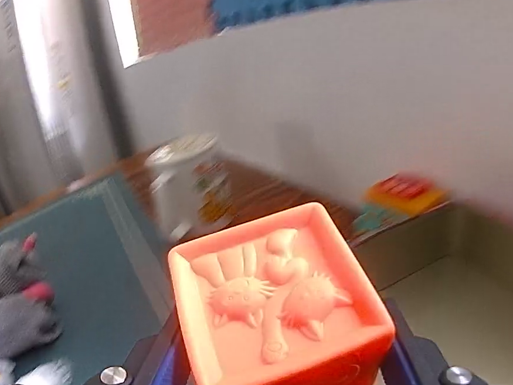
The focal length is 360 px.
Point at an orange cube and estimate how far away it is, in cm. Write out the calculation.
Location: (287, 329)
Endpoints: (186, 348), (373, 287)
Span in the image = sqrt((373 - 186)^2 + (348 - 287)^2) = 197 px
Real span: about 5.4 cm
Depth = focal length * real span / span in the image = 360 * 5.4 / 197 = 9.9 cm
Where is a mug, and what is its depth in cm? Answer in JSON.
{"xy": [190, 189], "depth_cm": 39.2}
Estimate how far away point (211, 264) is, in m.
0.110
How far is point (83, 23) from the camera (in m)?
1.186
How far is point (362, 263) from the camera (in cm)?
25.5
